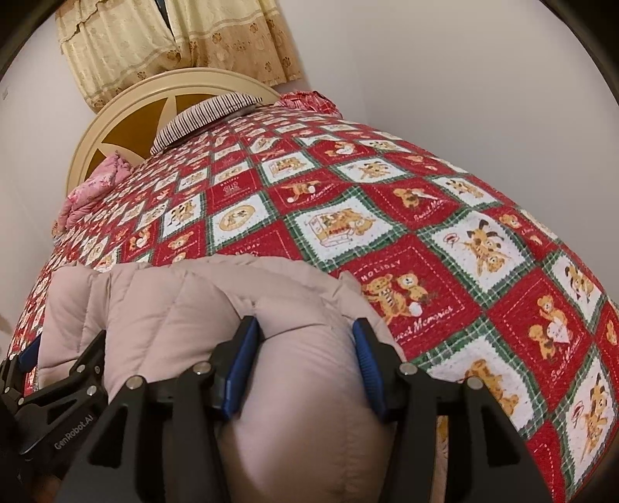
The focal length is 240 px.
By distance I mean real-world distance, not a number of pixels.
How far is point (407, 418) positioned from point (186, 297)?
0.11 m

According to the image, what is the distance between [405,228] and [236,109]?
1.18 m

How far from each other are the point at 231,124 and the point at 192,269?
1.07m

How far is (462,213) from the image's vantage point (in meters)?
0.19

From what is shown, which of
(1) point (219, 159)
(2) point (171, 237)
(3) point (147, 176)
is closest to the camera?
(2) point (171, 237)

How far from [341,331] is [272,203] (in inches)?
8.96

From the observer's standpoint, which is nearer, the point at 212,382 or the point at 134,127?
the point at 212,382

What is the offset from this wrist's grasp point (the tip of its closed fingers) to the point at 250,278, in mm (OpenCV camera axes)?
(-30, -29, 5)

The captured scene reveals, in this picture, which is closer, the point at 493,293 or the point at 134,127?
the point at 493,293

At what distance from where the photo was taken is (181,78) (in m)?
1.01

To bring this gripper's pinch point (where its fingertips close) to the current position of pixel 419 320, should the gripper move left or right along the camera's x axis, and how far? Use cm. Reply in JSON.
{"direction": "right", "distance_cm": 7.7}

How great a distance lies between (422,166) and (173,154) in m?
1.04

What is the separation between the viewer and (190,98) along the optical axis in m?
1.12

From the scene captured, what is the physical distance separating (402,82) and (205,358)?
155.2cm

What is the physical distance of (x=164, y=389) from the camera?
6.5cm

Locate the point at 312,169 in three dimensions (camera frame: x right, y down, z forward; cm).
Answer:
(1.6, -14.3, 33.6)

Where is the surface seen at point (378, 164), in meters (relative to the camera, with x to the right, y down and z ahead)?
(0.111, -0.145, 0.309)

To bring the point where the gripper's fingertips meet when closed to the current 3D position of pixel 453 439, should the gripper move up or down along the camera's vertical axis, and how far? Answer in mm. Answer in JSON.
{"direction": "down", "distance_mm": 21}

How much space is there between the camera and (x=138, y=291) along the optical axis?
0.11 m

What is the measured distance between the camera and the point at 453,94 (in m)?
0.73

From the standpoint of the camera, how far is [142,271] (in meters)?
0.12

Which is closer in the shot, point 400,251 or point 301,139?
point 400,251

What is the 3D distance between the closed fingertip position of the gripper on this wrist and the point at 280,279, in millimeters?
32

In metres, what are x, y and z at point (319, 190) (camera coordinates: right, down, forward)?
(0.021, -0.090, 0.277)

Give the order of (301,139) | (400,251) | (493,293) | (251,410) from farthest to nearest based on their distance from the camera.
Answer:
(301,139)
(400,251)
(493,293)
(251,410)

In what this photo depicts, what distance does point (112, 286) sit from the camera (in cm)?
12.4

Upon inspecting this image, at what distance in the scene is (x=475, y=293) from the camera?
0.14m
